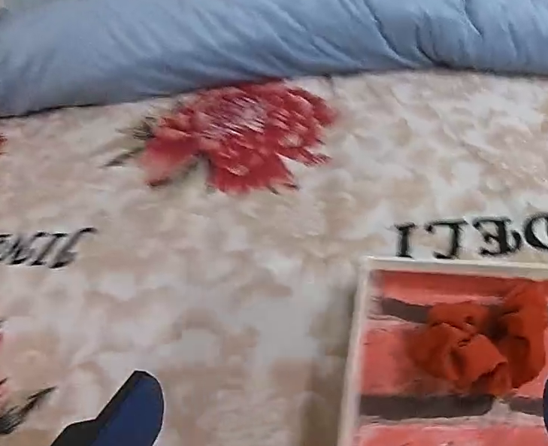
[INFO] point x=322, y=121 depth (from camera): 58 centimeters.
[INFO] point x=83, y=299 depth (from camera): 39 centimeters.
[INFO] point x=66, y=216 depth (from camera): 50 centimeters.
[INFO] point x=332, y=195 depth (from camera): 45 centimeters.
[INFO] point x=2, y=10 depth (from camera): 93 centimeters.
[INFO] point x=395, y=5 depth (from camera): 60 centimeters.
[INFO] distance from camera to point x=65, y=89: 71 centimeters.
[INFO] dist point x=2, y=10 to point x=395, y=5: 95 centimeters.
